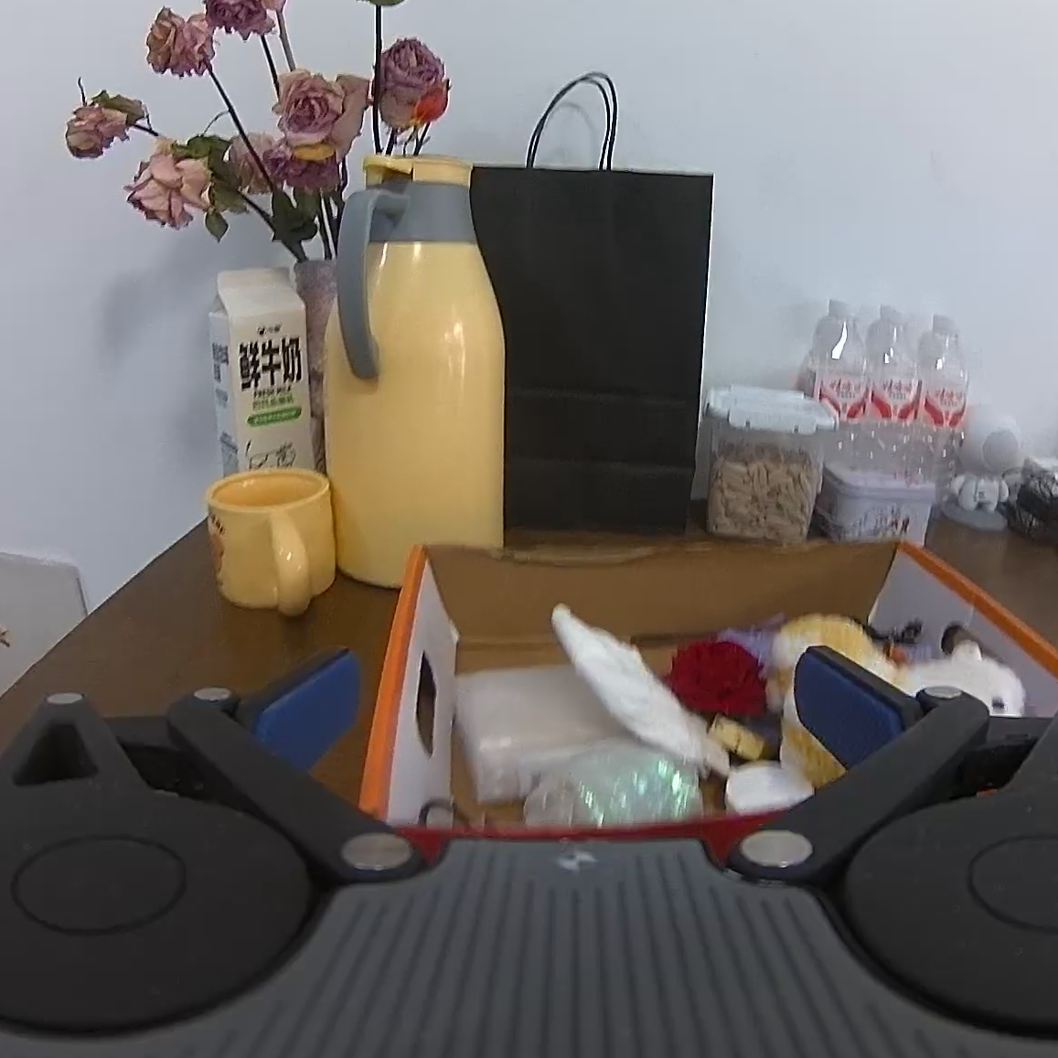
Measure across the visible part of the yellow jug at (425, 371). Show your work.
Real span ≈ 13.0 cm
Edge pixels: (325, 371), (503, 371)
Apparent span = 503 - 325 = 178 px
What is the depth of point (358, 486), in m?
0.473
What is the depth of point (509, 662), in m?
0.406
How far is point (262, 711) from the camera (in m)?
0.097
